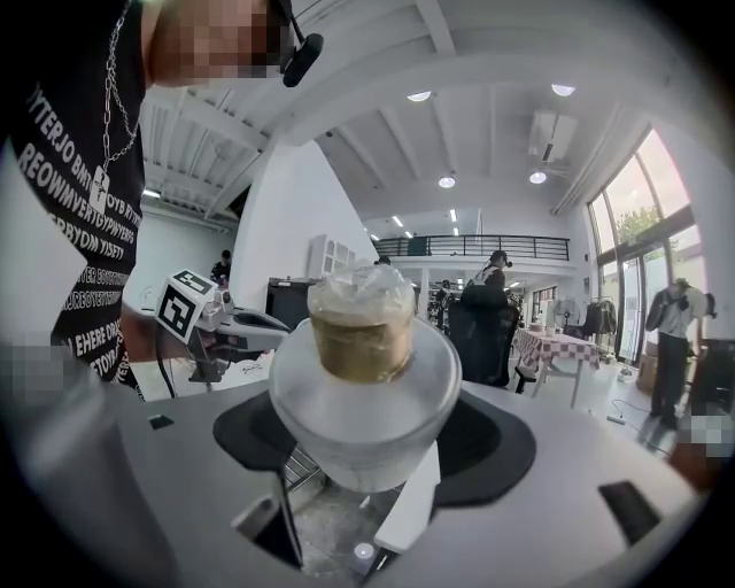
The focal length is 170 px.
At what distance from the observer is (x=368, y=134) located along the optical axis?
4439 millimetres

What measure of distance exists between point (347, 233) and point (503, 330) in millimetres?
3276

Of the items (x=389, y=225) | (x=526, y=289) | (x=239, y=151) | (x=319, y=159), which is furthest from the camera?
(x=389, y=225)

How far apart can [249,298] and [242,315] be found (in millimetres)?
1185

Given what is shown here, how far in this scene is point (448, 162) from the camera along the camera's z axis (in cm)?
496.9

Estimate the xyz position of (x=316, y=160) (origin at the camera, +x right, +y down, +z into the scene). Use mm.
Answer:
(-937, -2367, 2592)

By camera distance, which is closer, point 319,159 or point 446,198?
point 319,159

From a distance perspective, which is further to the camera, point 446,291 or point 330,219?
point 446,291

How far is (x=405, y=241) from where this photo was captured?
22.146 ft

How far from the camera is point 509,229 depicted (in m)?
4.842

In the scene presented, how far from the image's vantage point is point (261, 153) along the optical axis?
139.7 cm

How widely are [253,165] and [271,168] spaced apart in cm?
83.3

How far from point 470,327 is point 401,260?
223.63 inches

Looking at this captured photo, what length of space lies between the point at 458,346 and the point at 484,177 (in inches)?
281.95

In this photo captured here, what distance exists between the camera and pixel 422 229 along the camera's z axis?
7.079m

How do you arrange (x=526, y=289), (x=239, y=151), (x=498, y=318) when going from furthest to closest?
(x=526, y=289)
(x=239, y=151)
(x=498, y=318)

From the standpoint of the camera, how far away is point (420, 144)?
451.1 cm

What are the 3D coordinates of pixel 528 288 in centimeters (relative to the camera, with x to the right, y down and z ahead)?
(590.1, -12.7, 504.5)

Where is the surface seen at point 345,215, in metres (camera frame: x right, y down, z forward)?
(-0.502, -1.635, 3.481)

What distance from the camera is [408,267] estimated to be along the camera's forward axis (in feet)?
21.445

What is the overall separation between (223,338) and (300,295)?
1.064 metres

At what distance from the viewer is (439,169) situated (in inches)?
212.47
